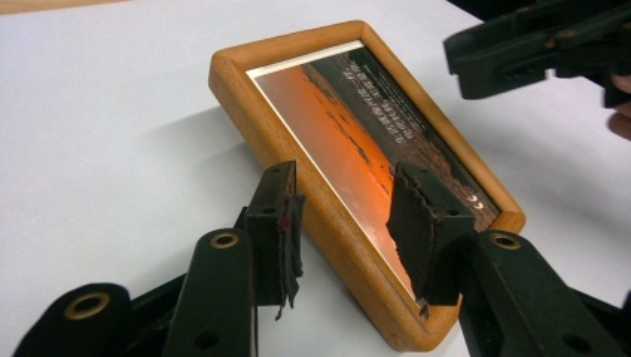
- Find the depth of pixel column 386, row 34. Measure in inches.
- It's about 14.1 in away.
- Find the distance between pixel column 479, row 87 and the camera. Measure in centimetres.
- The depth is 16.8 cm.
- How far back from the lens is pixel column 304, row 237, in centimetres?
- Its depth is about 17.7 cm.
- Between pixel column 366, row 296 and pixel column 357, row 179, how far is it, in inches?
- It comes to 2.2 in.
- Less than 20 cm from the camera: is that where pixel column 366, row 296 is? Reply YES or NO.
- YES.
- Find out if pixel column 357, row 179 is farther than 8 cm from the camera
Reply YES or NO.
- YES.
